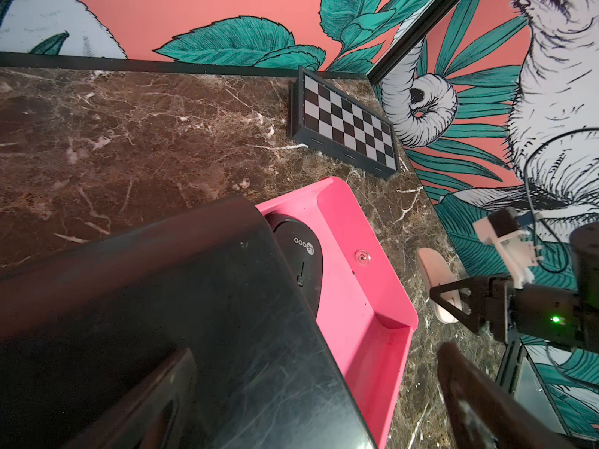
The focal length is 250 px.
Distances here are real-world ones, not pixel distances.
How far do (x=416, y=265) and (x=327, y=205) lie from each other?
0.263 metres

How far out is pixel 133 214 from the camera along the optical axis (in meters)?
0.279

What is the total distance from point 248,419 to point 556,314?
0.305 m

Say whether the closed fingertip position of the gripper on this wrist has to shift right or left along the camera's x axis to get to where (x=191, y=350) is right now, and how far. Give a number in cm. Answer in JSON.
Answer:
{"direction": "left", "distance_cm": 4.9}

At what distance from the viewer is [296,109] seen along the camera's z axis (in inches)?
16.41

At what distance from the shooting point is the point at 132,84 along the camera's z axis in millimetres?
320

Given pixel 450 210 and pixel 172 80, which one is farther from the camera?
pixel 450 210

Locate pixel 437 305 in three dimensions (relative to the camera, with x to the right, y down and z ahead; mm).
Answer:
(194, 105, 341)

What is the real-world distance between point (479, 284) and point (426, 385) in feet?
0.754

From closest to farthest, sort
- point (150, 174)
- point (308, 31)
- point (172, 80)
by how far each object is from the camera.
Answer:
1. point (150, 174)
2. point (172, 80)
3. point (308, 31)

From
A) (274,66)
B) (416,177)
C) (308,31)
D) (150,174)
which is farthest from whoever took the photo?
(416,177)

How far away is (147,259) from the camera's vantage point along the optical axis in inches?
4.25

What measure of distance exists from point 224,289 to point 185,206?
0.220 meters

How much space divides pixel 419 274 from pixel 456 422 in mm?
460

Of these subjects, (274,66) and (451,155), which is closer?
(274,66)

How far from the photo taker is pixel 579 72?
42.1 cm

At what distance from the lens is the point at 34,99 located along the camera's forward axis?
265 mm

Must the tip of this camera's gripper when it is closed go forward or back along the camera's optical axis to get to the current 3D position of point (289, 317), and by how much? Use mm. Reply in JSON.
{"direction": "forward", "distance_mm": 36}

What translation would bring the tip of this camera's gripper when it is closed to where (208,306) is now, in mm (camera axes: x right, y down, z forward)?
(-45, -15, 16)

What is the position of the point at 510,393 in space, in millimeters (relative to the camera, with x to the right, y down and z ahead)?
(473, 352, 540)

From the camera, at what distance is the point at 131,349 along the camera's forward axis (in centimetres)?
9.6

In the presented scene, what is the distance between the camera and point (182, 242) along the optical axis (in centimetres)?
11.7

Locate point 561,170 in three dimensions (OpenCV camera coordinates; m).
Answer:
(0.540, -0.103, 0.480)

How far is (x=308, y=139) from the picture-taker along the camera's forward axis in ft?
1.395

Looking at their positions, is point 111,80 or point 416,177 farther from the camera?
point 416,177

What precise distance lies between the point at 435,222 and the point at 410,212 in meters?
0.096

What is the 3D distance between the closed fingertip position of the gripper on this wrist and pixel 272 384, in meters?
0.034
